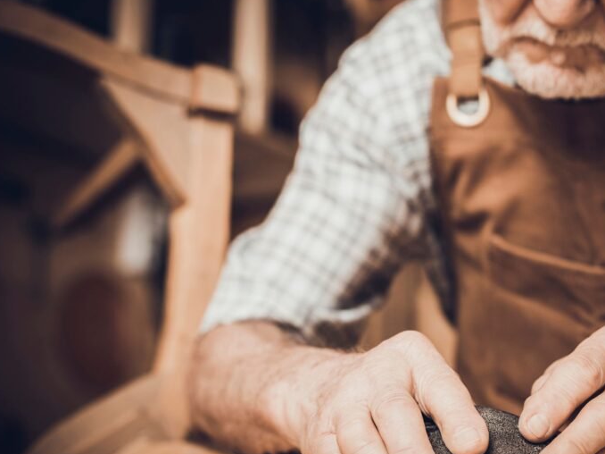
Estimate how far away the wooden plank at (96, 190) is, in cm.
163.5
